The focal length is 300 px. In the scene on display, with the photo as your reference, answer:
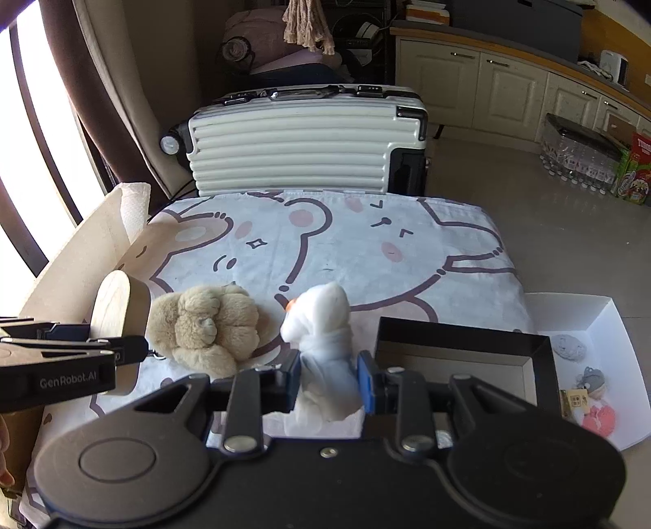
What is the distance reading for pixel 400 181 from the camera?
0.560 meters

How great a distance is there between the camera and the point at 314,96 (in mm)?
490

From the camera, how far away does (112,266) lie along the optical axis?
49.3cm

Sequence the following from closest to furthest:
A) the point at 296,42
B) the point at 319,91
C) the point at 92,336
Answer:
the point at 92,336, the point at 296,42, the point at 319,91

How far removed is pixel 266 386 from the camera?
99 millimetres

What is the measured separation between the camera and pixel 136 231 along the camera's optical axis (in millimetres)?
566

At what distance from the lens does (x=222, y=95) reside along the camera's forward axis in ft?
2.293

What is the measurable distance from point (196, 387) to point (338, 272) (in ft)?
1.207

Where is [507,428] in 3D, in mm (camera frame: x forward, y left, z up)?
(55, -40, -34)

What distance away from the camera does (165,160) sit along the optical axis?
56.1 centimetres

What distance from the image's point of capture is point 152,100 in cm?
47.3

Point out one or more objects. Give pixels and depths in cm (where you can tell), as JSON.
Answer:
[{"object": "black open box", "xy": [464, 357], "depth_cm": 32.5}, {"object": "wooden block", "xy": [117, 301], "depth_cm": 17.1}, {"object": "white open box", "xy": [601, 324]}, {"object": "small doll", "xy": [593, 390]}, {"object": "plush toy", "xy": [208, 329], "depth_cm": 31.5}]

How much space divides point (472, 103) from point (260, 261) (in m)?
1.228

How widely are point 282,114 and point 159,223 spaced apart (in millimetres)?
348

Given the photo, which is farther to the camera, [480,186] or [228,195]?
[480,186]

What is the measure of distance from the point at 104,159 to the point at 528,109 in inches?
62.93

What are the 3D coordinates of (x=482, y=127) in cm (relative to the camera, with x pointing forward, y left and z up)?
(114.5, -69.9, 71.7)

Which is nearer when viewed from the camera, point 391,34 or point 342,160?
point 342,160
